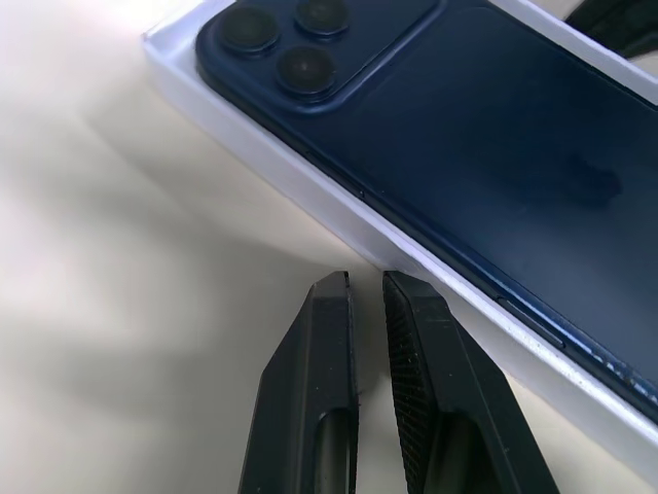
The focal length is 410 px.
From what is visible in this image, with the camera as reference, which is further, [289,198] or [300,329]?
[289,198]

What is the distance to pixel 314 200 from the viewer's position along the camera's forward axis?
100mm

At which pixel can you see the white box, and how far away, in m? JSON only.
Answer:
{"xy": [308, 175], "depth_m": 0.094}

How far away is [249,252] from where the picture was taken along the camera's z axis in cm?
10.4

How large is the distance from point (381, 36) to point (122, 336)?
3.85 inches

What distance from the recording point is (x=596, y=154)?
104 millimetres

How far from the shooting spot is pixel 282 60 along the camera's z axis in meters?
0.096

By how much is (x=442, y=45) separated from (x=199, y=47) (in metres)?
0.062

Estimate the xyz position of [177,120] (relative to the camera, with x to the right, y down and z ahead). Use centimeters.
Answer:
(-4.3, -3.7, 11.5)

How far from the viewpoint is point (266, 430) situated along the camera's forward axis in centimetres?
5.7

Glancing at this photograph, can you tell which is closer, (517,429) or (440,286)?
(517,429)

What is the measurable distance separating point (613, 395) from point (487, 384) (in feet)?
0.131

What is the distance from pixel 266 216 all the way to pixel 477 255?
53 millimetres

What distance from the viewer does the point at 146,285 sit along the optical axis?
0.098 metres

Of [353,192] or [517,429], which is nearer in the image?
[517,429]

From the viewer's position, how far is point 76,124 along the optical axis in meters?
0.112

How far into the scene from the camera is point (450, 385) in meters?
0.061

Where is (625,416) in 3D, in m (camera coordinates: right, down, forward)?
(0.060, 0.034, 0.081)
